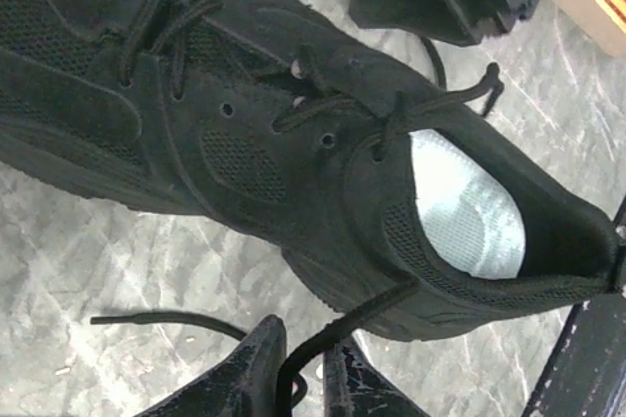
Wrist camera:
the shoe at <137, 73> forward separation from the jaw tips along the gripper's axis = 64 millimetres
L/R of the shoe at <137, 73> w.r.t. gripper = left
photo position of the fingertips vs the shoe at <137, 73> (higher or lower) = lower
